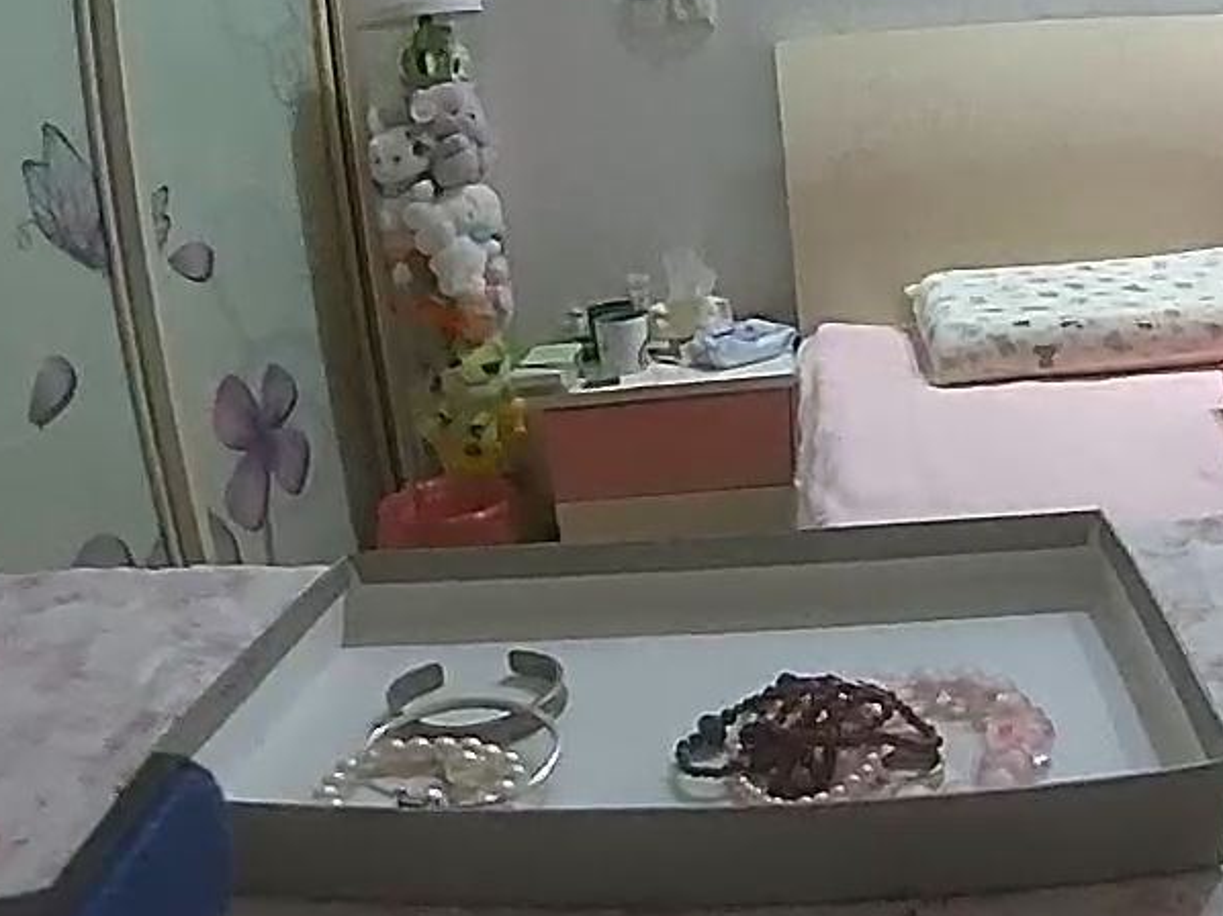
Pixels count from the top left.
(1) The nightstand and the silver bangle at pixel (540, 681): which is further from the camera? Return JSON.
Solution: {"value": "nightstand"}
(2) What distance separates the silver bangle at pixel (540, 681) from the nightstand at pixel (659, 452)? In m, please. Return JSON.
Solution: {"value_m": 1.743}
